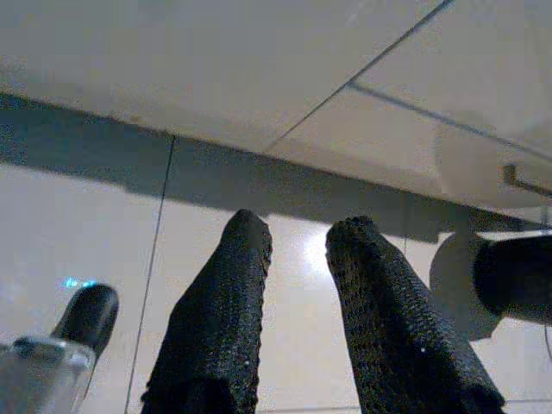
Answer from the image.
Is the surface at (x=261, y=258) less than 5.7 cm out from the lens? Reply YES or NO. NO
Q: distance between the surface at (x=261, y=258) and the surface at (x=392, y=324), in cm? I get 3.2 cm.
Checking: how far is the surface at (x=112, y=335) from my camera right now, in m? The depth is 0.578 m.
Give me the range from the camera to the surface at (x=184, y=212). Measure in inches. Approximately 25.4 in.
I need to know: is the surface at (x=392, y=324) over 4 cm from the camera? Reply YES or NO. YES
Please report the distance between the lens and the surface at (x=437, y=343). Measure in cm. I'd say 5.8 cm.
